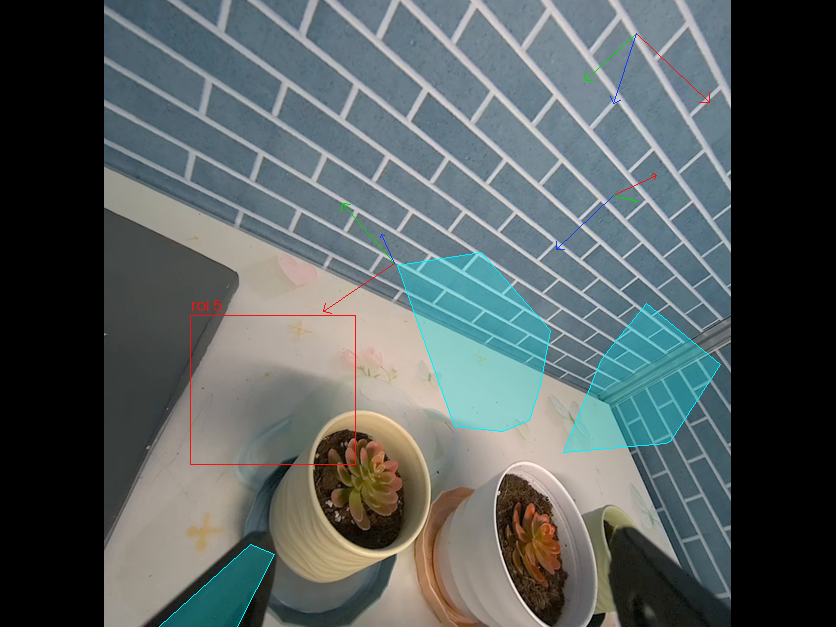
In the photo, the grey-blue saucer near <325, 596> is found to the left of the gripper.
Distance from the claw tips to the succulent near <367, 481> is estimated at 7.5 inches.
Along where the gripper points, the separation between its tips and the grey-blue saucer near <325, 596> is 4.1 inches.
